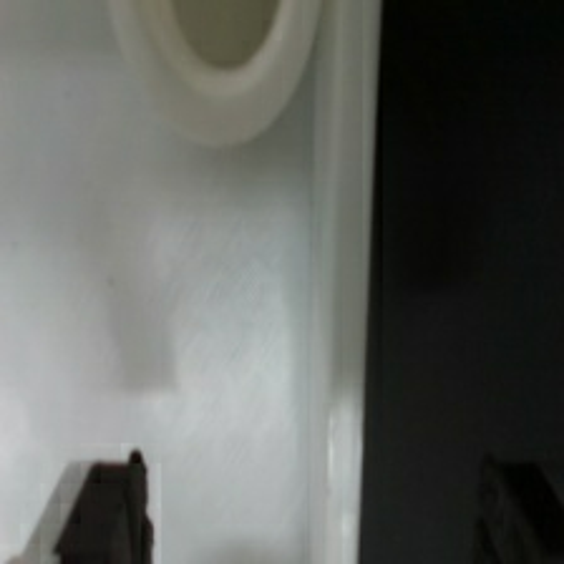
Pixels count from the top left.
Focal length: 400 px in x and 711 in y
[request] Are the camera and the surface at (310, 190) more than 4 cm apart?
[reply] Yep.
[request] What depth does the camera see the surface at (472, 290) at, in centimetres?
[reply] ~11 cm.
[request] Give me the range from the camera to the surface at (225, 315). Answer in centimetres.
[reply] ~10 cm.
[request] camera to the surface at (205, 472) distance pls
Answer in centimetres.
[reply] ~11 cm.
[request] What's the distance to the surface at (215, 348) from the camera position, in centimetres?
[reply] ~10 cm.
